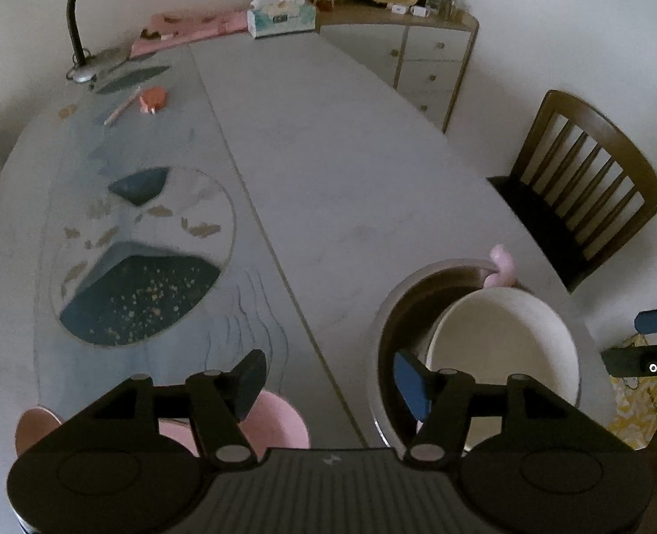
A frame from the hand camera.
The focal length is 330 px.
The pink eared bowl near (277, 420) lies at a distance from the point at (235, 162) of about 32.4 cm.
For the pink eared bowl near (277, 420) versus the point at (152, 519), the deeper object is the pink eared bowl near (277, 420).
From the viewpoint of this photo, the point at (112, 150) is 41.7 cm away.
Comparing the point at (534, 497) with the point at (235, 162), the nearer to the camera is the point at (534, 497).
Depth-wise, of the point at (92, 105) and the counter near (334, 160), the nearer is the counter near (334, 160).
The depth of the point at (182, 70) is 57.2 cm.
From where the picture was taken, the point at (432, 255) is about 33.9 cm away.
